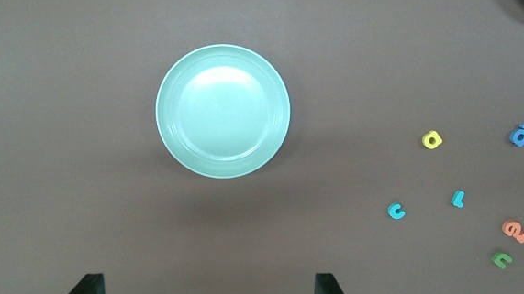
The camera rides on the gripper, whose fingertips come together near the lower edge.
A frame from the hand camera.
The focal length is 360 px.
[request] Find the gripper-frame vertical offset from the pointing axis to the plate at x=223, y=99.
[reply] 0.101 metres up
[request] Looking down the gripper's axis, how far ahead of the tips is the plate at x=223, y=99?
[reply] 0.383 metres
